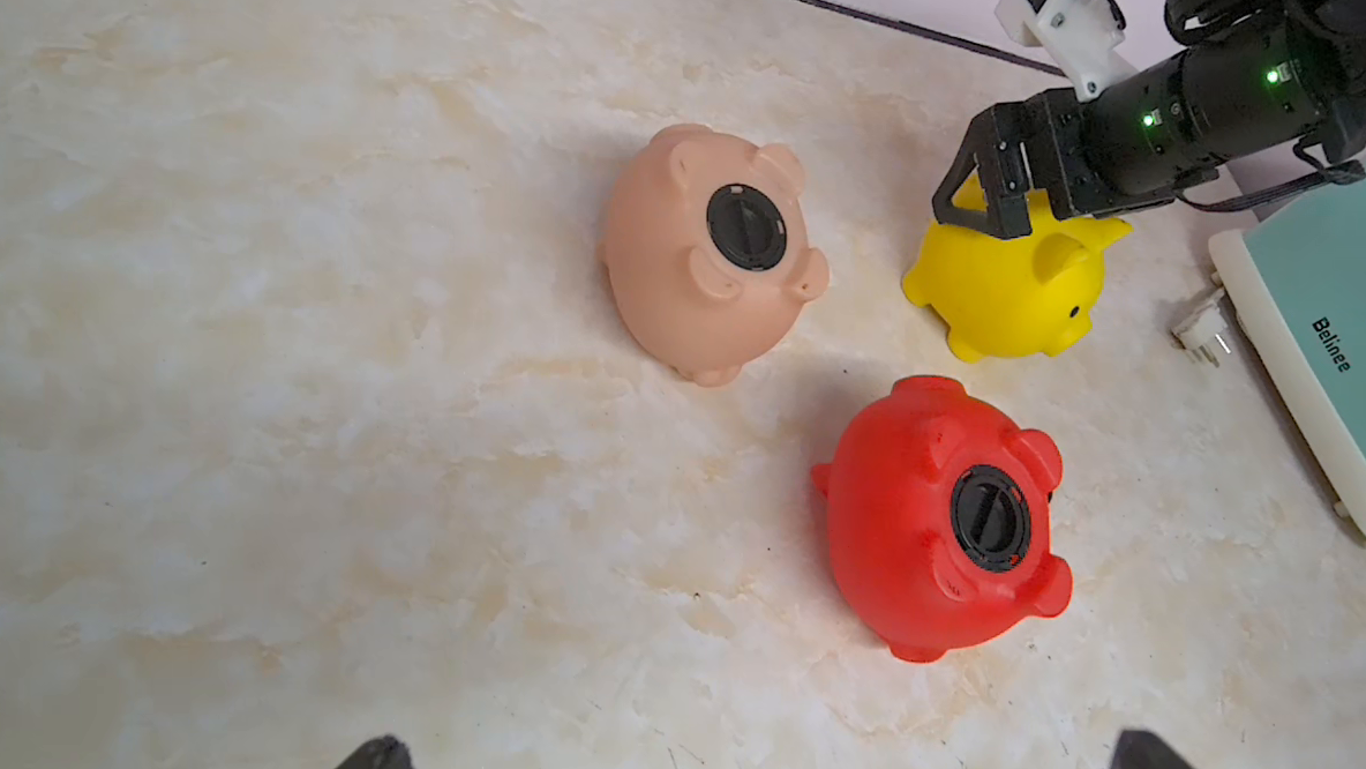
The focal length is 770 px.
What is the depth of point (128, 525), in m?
0.298
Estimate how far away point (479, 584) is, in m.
0.335
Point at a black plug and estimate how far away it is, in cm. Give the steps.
Pixel: (747, 226)
Edge pixels: (746, 185), (746, 270)
Apparent size = 270 − 185 = 85 px
Physical size ≈ 4.1 cm
Distance from the camera = focal length × physical size / apparent size = 770 × 4.1 / 85 = 37.1 cm
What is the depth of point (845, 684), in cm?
37.4
